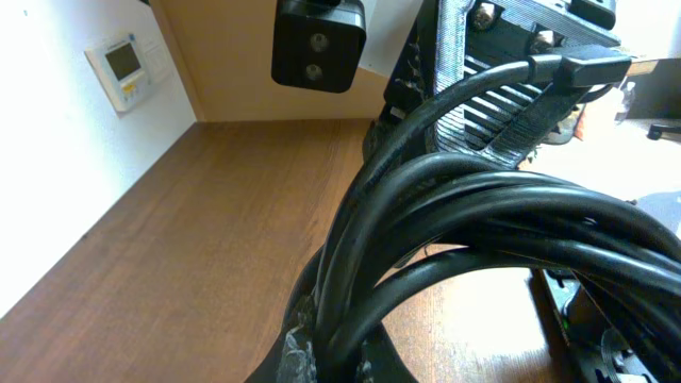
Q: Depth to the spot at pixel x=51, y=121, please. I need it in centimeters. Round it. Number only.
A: 56
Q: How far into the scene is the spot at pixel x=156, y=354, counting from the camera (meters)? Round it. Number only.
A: 0.43
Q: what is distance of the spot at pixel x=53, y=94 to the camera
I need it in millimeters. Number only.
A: 566
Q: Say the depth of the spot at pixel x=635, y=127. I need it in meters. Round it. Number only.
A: 2.40
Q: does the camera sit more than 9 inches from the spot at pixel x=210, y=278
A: yep
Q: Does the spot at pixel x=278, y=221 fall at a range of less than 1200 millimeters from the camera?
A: yep
